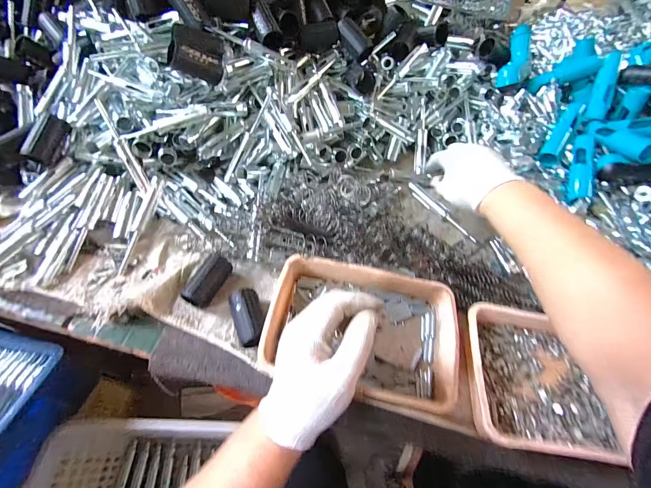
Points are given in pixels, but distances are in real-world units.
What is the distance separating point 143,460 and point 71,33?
35.45 inches

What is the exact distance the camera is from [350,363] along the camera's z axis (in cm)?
23.5

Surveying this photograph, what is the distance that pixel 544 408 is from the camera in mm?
343

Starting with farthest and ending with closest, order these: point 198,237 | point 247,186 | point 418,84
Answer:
1. point 418,84
2. point 247,186
3. point 198,237

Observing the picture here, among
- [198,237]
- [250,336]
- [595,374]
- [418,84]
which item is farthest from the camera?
[418,84]

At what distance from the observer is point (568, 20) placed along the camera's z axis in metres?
0.831

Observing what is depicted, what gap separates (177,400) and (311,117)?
80.9 cm

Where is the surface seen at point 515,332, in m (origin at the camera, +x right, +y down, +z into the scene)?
(0.230, 0.107, 0.385)

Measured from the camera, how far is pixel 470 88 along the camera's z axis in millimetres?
582

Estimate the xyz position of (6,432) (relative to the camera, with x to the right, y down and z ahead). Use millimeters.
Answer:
(-474, 281, 474)

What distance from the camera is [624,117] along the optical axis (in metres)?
0.562

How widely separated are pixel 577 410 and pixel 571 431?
0.026m

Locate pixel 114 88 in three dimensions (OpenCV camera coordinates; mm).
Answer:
(-302, -223, 455)

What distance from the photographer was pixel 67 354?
1.741 feet

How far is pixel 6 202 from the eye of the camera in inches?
18.00

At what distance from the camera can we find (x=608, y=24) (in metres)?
0.795

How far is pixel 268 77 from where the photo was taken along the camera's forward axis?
18.53 inches

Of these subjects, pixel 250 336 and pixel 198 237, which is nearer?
pixel 250 336

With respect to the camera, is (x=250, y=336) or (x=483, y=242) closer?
(x=250, y=336)

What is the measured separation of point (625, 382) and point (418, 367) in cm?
17.4

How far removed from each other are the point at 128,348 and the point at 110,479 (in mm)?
633

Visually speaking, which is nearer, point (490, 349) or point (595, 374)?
point (595, 374)

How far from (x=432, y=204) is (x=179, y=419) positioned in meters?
0.842
